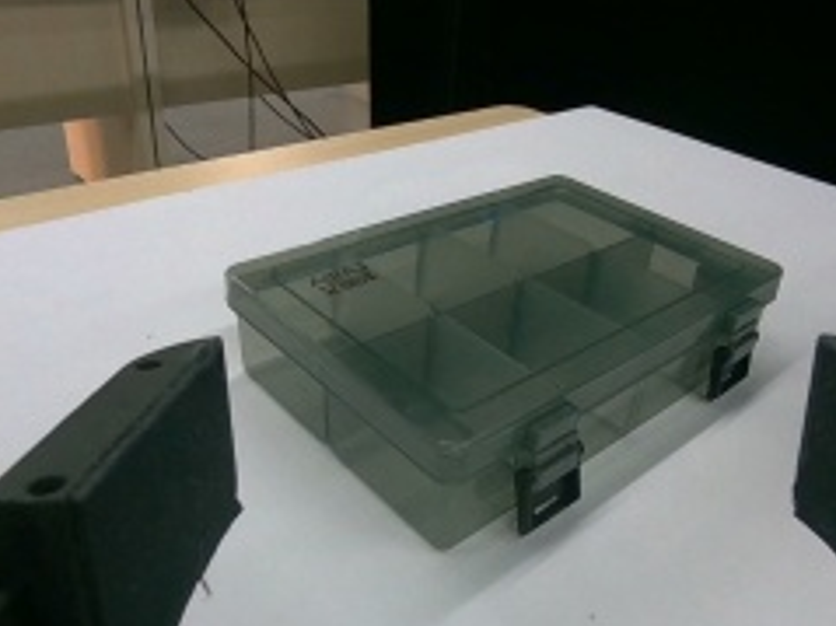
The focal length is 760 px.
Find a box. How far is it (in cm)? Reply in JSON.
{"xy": [477, 372], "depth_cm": 26.4}
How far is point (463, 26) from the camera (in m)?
1.314
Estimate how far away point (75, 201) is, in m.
0.490
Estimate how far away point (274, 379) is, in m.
0.292
